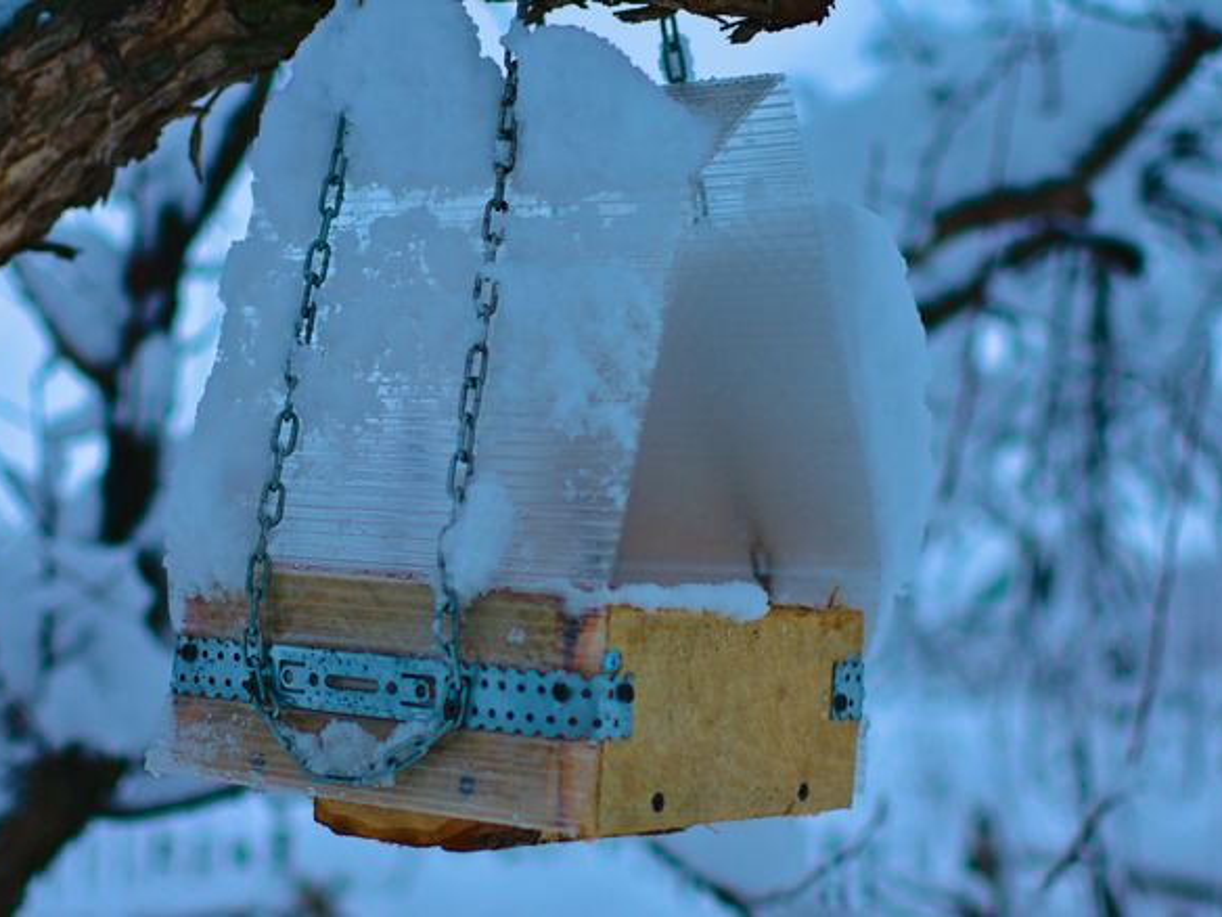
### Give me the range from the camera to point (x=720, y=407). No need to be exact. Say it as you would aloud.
One hundred centimetres.

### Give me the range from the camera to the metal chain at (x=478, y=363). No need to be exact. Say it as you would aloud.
Eighty-two centimetres.

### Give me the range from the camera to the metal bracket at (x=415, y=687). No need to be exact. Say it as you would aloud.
Eighty centimetres.

